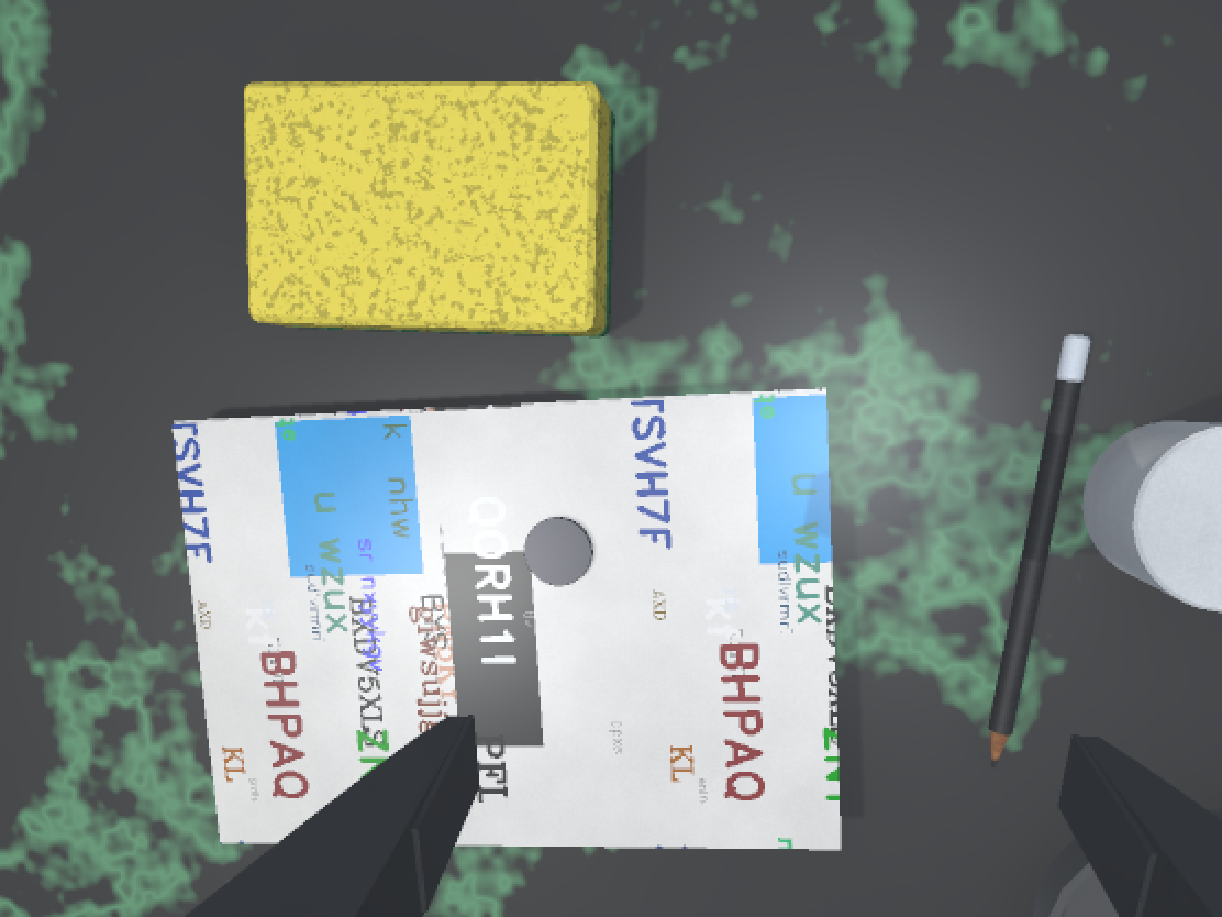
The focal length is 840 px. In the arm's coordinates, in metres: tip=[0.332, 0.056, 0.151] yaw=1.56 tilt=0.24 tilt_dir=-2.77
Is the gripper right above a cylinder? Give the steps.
Cylinder: at (1212, 511)
Spot straight below the gripper: (781, 600)
Gap right in the picture ≈ 0.109 m
Gap up in the picture ≈ 0.034 m
Picture right, in the arm's axes = (cos(yaw), sin(yaw)) = (cos(1.56), sin(1.56)) = (0.011, 1.000)
Picture up, in the arm's axes = (-sin(yaw), cos(yaw)) = (-1.000, 0.011)
Move = gap right × picture right + gap up × picture up = 0.109 × (0.011, 1.000) + 0.034 × (-1.000, 0.011) = (-0.033, 0.109) m
New position = tip + move = (0.332, 0.056) + (-0.033, 0.109) = (0.299, 0.165) m
Length of the move = √((-0.033)² + 0.109²) = 0.114 m
Lined up (within 0.02 m)? 0.114 ≥ 0.02, so no
